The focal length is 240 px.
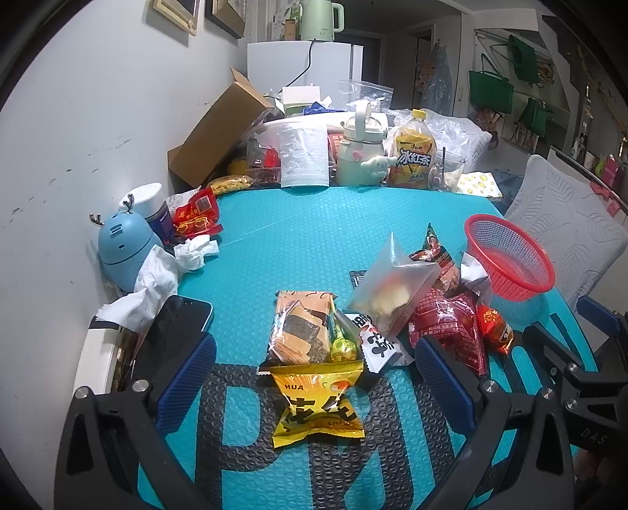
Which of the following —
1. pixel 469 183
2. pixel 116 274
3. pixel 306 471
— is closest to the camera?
pixel 306 471

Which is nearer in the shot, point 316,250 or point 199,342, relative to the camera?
point 199,342

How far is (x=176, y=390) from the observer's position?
6.6cm

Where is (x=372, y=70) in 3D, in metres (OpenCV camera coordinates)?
(0.919, -3.016, 2.740)

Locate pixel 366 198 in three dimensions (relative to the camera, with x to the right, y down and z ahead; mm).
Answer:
(99, -124, 427)

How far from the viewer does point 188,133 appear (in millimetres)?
492

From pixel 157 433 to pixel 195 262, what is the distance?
0.267 metres

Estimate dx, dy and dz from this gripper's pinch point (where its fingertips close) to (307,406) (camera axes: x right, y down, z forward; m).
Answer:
(-0.004, 0.067, 0.023)

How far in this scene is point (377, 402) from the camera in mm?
187

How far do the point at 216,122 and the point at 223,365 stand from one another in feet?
1.391

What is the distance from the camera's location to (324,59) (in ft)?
2.475

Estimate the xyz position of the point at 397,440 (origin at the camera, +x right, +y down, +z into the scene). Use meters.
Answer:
(0.072, 0.149, 0.158)

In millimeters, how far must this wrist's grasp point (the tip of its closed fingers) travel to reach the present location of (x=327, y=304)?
111

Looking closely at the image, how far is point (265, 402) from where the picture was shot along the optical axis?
7.28 inches

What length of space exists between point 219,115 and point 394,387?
50.8 centimetres

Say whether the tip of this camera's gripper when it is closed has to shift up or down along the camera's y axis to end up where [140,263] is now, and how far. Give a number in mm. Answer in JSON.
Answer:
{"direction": "up", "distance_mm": 38}

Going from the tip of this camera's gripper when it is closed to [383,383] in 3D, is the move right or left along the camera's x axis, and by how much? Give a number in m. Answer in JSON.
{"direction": "right", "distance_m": 0.066}

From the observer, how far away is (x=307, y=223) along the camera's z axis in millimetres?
378

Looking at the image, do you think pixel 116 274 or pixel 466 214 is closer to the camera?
pixel 116 274

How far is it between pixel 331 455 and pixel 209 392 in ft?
0.398

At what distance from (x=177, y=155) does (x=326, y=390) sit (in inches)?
19.60

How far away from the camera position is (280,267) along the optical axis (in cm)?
30.9

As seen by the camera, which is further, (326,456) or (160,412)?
(326,456)

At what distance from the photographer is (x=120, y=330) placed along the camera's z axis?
19.5cm

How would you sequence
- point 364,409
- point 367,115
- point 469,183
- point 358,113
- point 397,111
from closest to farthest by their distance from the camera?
point 364,409 → point 358,113 → point 367,115 → point 469,183 → point 397,111

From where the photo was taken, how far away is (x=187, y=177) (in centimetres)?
44.2

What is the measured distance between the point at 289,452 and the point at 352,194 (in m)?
0.411
